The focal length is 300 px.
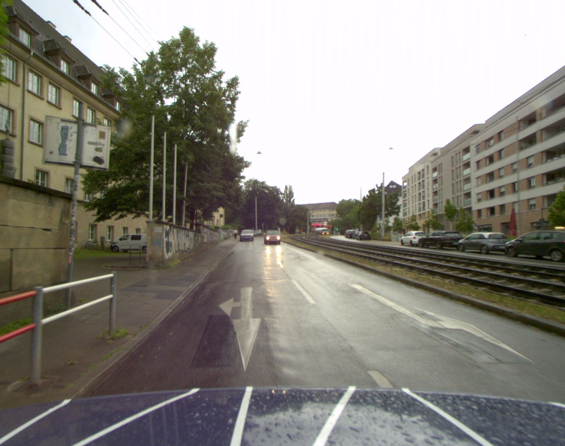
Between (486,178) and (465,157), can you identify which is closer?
(486,178)

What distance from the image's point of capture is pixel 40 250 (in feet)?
15.1

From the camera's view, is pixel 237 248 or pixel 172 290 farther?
pixel 237 248

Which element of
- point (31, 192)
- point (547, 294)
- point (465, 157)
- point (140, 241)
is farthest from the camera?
point (465, 157)

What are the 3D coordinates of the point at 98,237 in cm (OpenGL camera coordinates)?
(-1872, -150, -2889)

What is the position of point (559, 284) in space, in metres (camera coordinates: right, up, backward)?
(8.11, -1.86, -9.91)

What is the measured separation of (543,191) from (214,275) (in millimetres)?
48261

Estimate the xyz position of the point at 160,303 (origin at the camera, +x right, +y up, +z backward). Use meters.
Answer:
(-2.86, -1.85, -6.70)

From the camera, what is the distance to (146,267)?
12370mm

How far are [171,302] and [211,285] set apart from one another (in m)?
2.49

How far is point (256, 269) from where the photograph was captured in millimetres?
12575

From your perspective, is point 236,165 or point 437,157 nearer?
point 236,165

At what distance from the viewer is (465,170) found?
63766 mm

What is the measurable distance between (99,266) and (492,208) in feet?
209

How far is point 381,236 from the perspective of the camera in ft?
155

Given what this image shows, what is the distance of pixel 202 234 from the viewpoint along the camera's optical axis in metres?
21.4

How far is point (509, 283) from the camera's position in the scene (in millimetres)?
9603

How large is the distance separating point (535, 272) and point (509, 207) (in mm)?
44842

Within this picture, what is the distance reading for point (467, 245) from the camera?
23542mm

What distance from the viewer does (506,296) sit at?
782cm

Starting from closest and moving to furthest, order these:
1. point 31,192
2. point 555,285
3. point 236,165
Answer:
point 31,192 < point 555,285 < point 236,165

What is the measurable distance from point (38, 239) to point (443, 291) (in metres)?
8.60

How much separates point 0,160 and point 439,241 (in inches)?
1131
